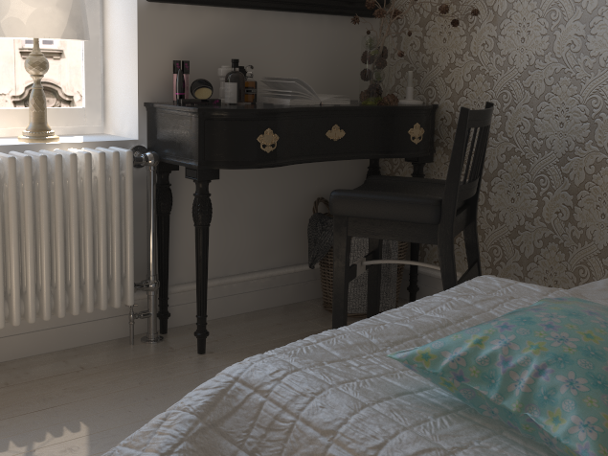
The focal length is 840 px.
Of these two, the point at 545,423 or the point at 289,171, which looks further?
the point at 289,171

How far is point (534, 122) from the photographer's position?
2970mm

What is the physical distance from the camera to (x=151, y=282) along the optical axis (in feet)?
9.58

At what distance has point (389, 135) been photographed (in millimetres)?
3102

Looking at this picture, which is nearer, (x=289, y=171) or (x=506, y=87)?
(x=506, y=87)

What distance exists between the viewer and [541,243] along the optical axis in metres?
3.01

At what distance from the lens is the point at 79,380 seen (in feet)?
8.53

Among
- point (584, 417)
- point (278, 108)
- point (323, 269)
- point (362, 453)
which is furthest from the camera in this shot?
point (323, 269)

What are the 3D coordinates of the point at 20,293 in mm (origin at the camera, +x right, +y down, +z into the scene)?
(-880, 203, 2651)

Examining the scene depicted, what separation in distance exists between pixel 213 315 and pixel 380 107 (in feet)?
3.29

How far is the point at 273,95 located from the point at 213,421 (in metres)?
1.91

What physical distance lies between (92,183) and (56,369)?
1.96 ft

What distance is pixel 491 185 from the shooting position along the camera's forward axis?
315cm

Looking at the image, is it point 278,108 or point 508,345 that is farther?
point 278,108

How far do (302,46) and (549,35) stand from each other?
0.95m

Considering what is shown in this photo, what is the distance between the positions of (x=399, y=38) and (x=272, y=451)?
251 centimetres

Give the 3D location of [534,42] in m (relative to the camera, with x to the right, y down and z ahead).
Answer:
(0.81, -0.65, 2.93)

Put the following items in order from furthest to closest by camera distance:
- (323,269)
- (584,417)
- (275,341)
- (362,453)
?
(323,269), (275,341), (362,453), (584,417)

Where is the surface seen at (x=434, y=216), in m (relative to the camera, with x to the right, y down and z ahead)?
(0.38, -0.04, 2.47)

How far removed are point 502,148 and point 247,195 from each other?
0.97m

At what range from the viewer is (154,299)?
116 inches

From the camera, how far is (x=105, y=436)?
223cm

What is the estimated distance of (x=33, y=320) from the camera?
8.61ft
